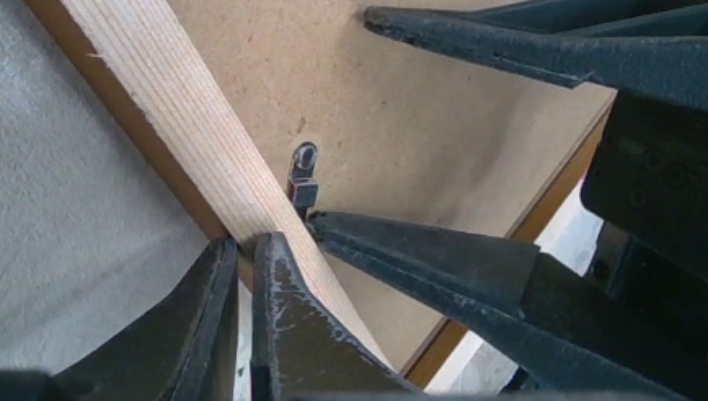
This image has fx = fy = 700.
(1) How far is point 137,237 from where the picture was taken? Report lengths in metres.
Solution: Roughly 0.149 metres
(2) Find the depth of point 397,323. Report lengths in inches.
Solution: Roughly 8.8 inches
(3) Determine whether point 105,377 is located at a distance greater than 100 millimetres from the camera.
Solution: No
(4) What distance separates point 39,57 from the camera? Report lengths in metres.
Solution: Roughly 0.118 metres
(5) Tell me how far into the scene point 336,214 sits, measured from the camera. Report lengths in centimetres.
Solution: Roughly 17.4 centimetres
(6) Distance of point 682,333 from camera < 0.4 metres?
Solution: Yes
